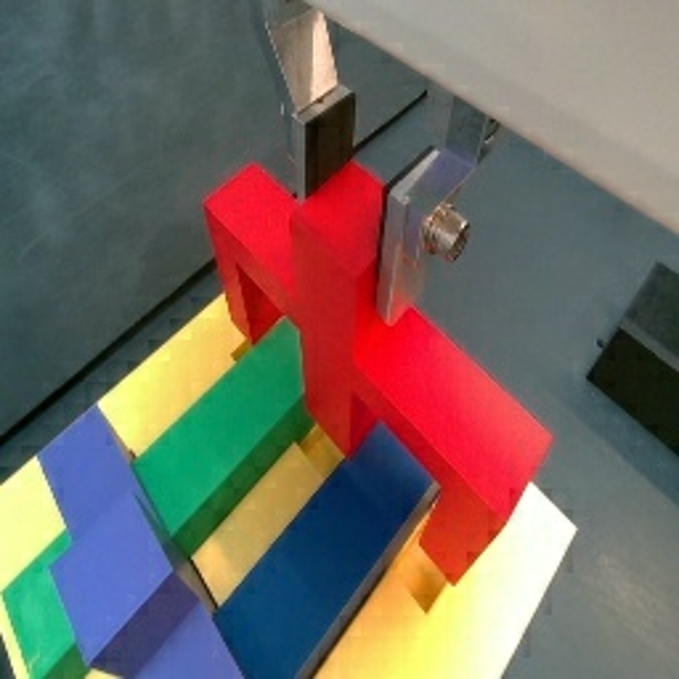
How far is the point at x=163, y=420 from me, looking through this camera in metres? Just the number. 0.245
How far away does the point at x=17, y=247 sit from the point where this was shot in metres? Just the number. 0.295
Compare the point at x=507, y=266 with the point at x=83, y=311: which one is closer to the camera? point at x=83, y=311
Work out how far the point at x=316, y=253 is from the camera's viewpoint. Report lengths in metres. Just the number. 0.133
If you stretched a string from the point at x=83, y=311 straight to the point at x=316, y=253, how long would it be in metres? Just the number. 0.262
